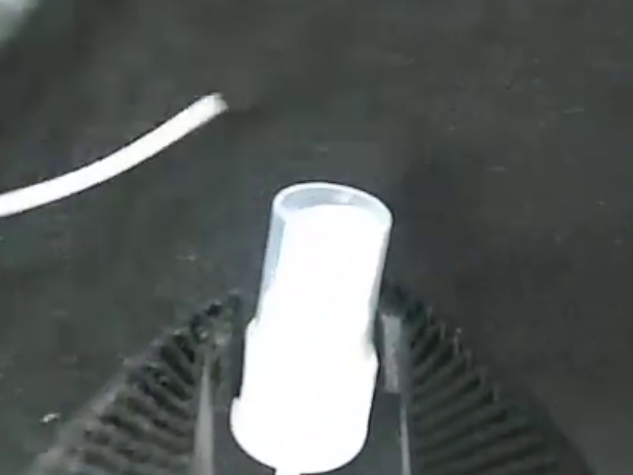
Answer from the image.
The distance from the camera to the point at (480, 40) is 14.8cm.
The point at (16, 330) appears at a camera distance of 16.4cm.
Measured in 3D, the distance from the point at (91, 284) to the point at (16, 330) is 2.0cm.
